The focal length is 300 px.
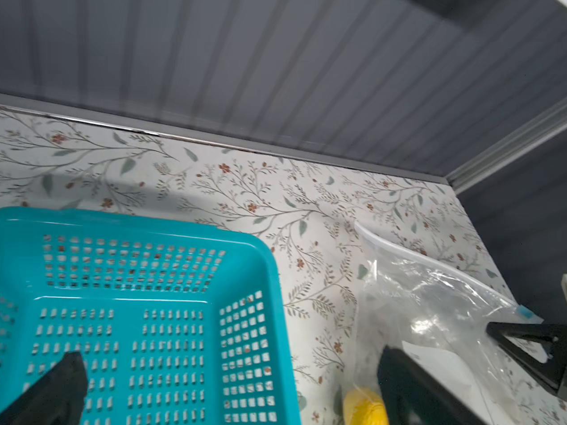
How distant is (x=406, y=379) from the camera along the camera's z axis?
9.0 cm

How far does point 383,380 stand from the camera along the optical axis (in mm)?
103

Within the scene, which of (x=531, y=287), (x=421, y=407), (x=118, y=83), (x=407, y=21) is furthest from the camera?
(x=531, y=287)

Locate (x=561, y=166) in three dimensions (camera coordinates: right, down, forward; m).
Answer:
(0.557, -0.092, 0.716)

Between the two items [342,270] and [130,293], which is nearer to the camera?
[130,293]

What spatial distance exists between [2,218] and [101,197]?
0.154m

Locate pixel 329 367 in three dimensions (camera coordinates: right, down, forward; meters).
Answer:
(0.054, 0.185, 0.412)

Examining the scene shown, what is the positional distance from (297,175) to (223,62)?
0.227m

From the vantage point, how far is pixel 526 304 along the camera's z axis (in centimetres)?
75.4

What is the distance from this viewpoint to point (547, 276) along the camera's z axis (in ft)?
2.385

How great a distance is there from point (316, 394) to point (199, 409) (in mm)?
147

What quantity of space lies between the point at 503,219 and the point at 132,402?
842mm

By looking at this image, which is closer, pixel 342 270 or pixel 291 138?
pixel 342 270

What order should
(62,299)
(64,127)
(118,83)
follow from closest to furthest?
(62,299)
(64,127)
(118,83)

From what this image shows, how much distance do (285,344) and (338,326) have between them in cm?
19.0

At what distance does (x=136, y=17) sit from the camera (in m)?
0.331

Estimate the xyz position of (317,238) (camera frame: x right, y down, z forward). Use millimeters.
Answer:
(50, 39, 508)

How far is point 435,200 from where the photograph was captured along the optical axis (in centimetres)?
75.0

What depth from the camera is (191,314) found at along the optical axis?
13.64 inches

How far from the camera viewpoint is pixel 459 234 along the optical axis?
726 mm

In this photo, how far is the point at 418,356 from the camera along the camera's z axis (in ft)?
1.467

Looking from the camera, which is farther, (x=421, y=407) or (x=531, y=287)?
(x=531, y=287)

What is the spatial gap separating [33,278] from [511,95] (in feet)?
2.657
